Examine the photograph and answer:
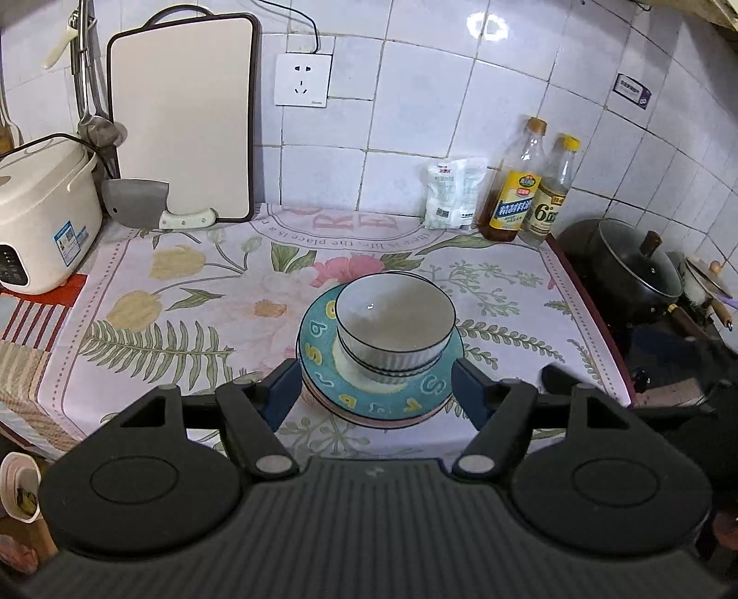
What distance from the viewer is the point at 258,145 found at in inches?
21.56

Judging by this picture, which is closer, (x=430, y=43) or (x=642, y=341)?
(x=430, y=43)

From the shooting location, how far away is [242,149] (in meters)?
0.505

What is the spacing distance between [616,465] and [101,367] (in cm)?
51.4

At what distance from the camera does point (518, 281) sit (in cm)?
59.4

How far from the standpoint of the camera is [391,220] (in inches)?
25.97

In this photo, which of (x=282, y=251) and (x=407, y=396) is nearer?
(x=407, y=396)

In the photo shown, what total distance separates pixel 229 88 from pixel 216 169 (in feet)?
0.464

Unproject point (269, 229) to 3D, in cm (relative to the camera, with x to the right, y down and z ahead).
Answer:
(-17.9, -10.1, 58.3)

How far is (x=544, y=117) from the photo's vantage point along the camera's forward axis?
21.11 inches

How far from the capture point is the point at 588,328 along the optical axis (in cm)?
53.9

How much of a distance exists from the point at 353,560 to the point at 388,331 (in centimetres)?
28.3

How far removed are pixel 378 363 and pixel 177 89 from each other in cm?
51.0

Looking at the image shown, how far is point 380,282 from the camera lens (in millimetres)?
376

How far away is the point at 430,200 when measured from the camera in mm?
627

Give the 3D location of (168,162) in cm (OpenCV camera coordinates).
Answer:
(-35.3, -21.4, 49.6)

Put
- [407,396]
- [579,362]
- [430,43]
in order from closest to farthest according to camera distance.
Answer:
1. [407,396]
2. [430,43]
3. [579,362]

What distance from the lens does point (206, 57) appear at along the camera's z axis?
15.63 inches

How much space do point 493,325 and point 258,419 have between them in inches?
18.98

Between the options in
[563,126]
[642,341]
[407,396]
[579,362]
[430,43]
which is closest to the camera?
[407,396]

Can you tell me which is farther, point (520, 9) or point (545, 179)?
point (545, 179)

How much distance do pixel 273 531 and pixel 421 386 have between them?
364mm

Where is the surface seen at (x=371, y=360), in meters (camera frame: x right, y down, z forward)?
(0.000, 0.068, 0.313)
